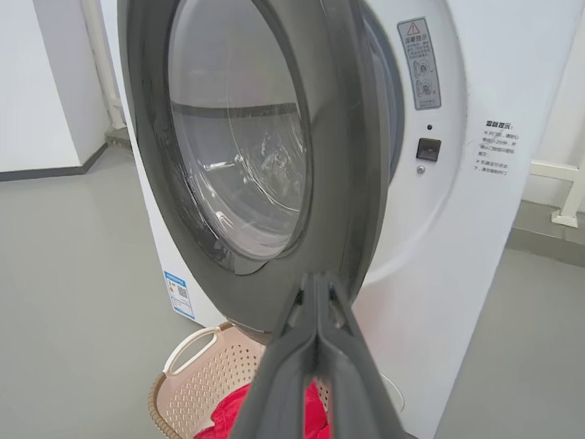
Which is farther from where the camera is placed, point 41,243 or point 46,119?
point 46,119

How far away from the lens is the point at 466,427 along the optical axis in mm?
570

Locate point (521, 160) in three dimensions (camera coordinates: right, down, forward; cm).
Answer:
(21.4, -5.5, 32.1)

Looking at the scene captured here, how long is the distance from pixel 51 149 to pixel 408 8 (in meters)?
2.038

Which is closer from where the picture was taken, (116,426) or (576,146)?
(116,426)

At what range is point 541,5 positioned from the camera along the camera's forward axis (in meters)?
0.276

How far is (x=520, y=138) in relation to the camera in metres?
0.315

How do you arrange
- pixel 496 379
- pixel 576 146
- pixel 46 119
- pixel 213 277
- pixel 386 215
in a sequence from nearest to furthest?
pixel 386 215 < pixel 213 277 < pixel 496 379 < pixel 576 146 < pixel 46 119

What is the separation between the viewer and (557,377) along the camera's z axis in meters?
0.664

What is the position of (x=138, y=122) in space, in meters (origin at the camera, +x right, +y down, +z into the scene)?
(-0.239, -0.148, 0.556)

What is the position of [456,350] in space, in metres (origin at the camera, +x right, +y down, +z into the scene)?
(0.214, 0.171, 0.428)

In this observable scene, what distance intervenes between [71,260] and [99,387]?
0.582 metres

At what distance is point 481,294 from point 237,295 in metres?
0.315

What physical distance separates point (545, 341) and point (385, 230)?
24.66 inches

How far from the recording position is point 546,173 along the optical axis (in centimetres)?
111.8

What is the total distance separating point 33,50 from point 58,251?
1.045 meters

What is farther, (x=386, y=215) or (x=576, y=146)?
(x=576, y=146)

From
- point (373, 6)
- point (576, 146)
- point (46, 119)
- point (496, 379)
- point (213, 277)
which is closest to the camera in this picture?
point (373, 6)

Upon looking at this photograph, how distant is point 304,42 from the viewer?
0.244 metres

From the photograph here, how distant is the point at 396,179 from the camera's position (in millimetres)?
416

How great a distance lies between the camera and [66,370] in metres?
0.698

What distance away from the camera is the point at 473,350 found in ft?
2.382

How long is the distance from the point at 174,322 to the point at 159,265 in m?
0.285
